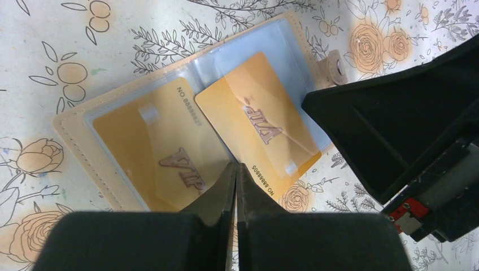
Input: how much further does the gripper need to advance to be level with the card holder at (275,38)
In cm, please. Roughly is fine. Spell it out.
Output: seven centimetres
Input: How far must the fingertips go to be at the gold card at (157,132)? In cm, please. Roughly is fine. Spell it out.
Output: five centimetres
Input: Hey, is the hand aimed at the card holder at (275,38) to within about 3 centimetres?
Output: no
